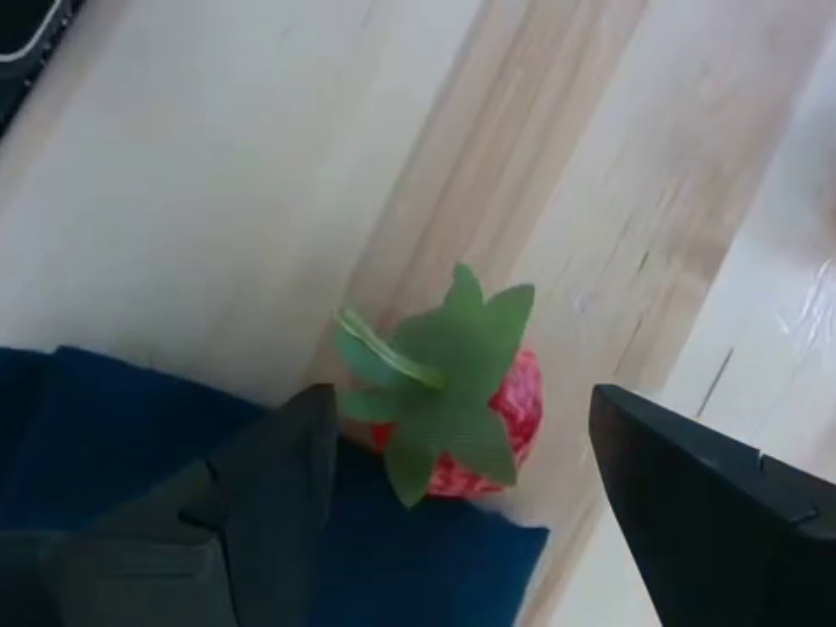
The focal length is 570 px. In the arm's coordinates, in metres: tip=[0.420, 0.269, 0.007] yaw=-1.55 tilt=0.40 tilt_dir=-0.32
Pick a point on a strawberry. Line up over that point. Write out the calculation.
Strawberry: at (455, 404)
Spot straight below the gripper: (481, 409)
Gap right in the picture ≈ -0.005 m
Gap up in the picture ≈ 0.001 m
Picture right, in the arm's axes = (cos(yaw), sin(yaw)) = (cos(-1.55), sin(-1.55)) = (0.021, -1.000)
Picture up, in the arm's axes = (-sin(yaw), cos(yaw)) = (1.000, 0.021)
Move = gap right × picture right + gap up × picture up = -0.005 × (0.021, -1.000) + 0.001 × (1.000, 0.021) = (0.001, 0.005) m
New position = tip + move = (0.420, 0.269) + (0.001, 0.005) = (0.421, 0.274) m
Length of the move = √(0.001² + 0.005²) = 0.005 m
Lined up already (within 0.02 m)? 0.005 < 0.02, so yes
